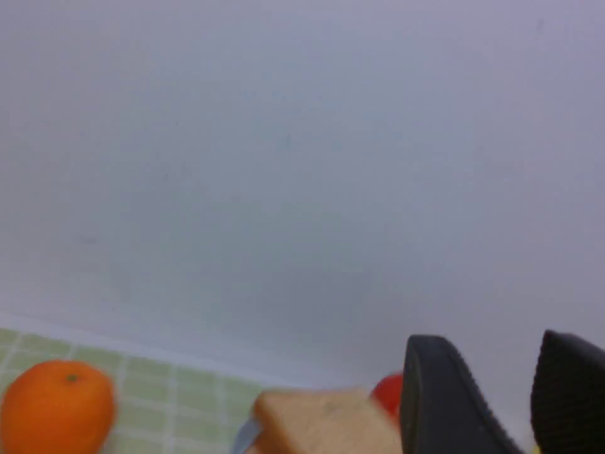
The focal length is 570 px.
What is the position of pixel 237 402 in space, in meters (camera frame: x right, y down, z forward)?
(-0.068, 0.185, 0.594)

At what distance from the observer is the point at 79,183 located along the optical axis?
524 millimetres

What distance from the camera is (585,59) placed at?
0.603 metres

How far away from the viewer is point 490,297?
0.667m

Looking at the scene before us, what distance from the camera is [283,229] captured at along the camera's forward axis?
23.00 inches

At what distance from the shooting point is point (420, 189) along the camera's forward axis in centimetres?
60.7

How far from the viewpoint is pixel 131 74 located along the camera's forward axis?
50.8 centimetres

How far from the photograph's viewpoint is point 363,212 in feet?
1.968

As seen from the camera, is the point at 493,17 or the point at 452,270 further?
the point at 452,270

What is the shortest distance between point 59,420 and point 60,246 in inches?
8.40

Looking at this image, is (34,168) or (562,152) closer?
(34,168)

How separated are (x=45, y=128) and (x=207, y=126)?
0.145 meters

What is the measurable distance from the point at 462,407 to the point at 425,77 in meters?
0.520

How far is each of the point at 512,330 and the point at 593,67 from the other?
11.93 inches

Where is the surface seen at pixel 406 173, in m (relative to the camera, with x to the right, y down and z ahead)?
(0.107, -0.056, 0.597)

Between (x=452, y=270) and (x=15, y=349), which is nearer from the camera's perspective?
(x=15, y=349)

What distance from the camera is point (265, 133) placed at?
55.2 cm
